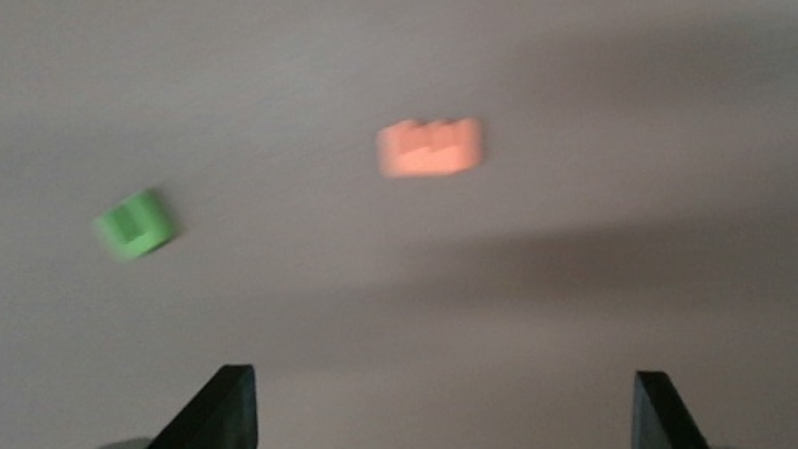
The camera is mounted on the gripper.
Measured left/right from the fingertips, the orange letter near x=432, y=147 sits 0.011 meters left.
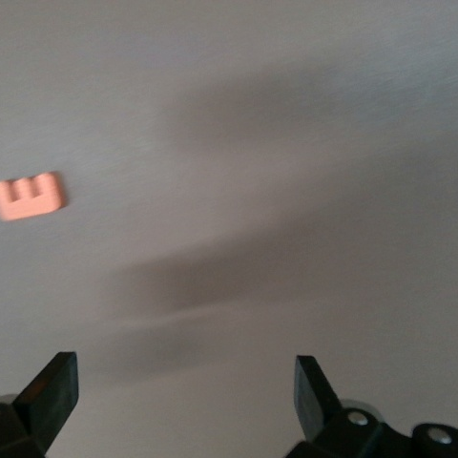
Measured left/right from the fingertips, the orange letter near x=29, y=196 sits 0.083 meters left.
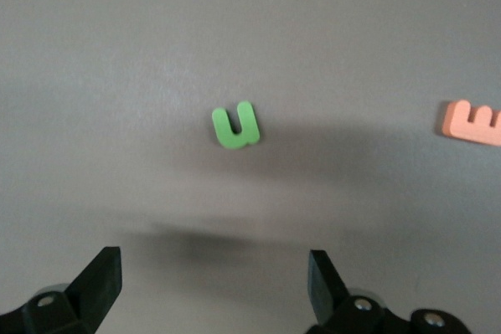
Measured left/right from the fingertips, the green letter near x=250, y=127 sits 0.018 meters right.
